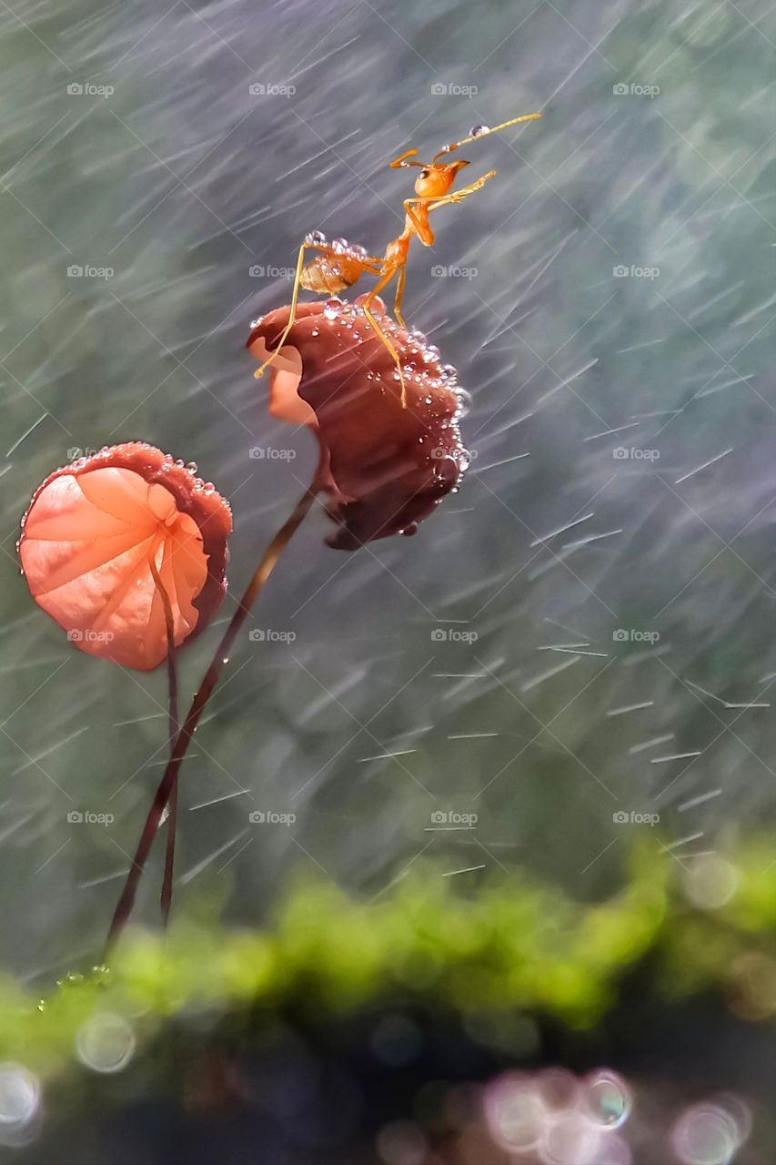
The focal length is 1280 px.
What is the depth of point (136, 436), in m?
0.040
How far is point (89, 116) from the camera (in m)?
0.040
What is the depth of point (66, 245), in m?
0.040
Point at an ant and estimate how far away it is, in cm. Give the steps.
Location: (394, 258)
Opposite edges: (258, 374), (527, 113)
Span in the image = √((527 - 258)² + (374 - 113)²) = 375 px
True span ≈ 1.1 cm
Depth = focal length · true span / span in the image = 1280 · 1.1 / 375 = 3.8 cm
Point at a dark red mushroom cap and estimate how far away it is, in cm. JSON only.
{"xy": [366, 414], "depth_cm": 3.8}
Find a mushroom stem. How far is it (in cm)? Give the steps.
Location: (202, 703)
Opposite edges: (104, 957), (324, 454)
Span in the image = √((324 - 104)² + (957 - 454)²) = 549 px
True span ≈ 1.7 cm
Depth = focal length · true span / span in the image = 1280 · 1.7 / 549 = 4.0 cm
